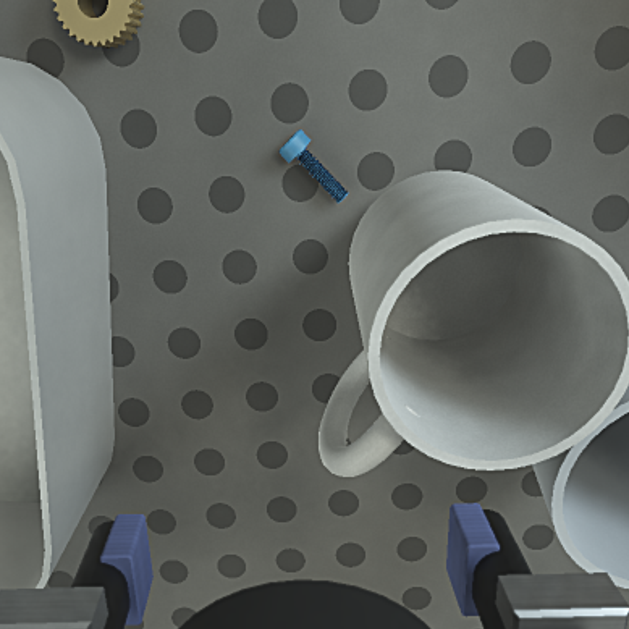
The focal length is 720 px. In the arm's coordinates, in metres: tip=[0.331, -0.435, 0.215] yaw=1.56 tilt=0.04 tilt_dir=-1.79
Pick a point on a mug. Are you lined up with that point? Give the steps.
Mug: pixel (479, 330)
Where the gripper would land: (302, 375)
Gap right in the image ~ 0.071 m
Gap up in the image ~ 0.021 m
Image right, in the arm's axes = (cos(yaw), sin(yaw)) = (cos(1.56), sin(1.56)) = (0.011, 1.000)
Image up, in the arm's axes = (-sin(yaw), cos(yaw)) = (-1.000, 0.011)
Move = gap right * image right + gap up * image up = 0.071 * (0.011, 1.000) + 0.021 * (-1.000, 0.011) = (-0.020, 0.071) m
Goal = tip + move = (0.331, -0.435) + (-0.020, 0.071) = (0.311, -0.364) m
Length of the move = sqrt((-0.020)**2 + 0.071**2) = 0.074 m
Lined up (within 0.02 m)? 0.074 >= 0.02, so no
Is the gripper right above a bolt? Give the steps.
Bolt: pixel (312, 164)
Where the gripper would land: (302, 375)
Gap right in the image ~ 0.007 m
Gap up in the image ~ 0.087 m
Image right, in the arm's axes = (cos(yaw), sin(yaw)) = (cos(1.56), sin(1.56)) = (0.011, 1.000)
Image up, in the arm's axes = (-sin(yaw), cos(yaw)) = (-1.000, 0.011)
Move = gap right * image right + gap up * image up = 0.007 * (0.011, 1.000) + 0.087 * (-1.000, 0.011) = (-0.087, 0.008) m
Goal = tip + move = (0.331, -0.435) + (-0.087, 0.008) = (0.244, -0.427) m
Length of the move = sqrt((-0.087)**2 + 0.008**2) = 0.087 m
Lined up (within 0.02 m)? 0.087 >= 0.02, so no
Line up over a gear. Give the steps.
Gear: pixel (102, 28)
Where the gripper would land: (302, 375)
Gap right in the image ~ -0.062 m
Gap up in the image ~ 0.135 m
Image right, in the arm's axes = (cos(yaw), sin(yaw)) = (cos(1.56), sin(1.56)) = (0.011, 1.000)
Image up, in the arm's axes = (-sin(yaw), cos(yaw)) = (-1.000, 0.011)
Move = gap right * image right + gap up * image up = -0.062 * (0.011, 1.000) + 0.135 * (-1.000, 0.011) = (-0.136, -0.061) m
Goal = tip + move = (0.331, -0.435) + (-0.136, -0.061) = (0.195, -0.496) m
Length of the move = sqrt((-0.136)**2 + (-0.061)**2) = 0.149 m
Lined up to begin with (within 0.02 m)? 0.149 >= 0.02, so no
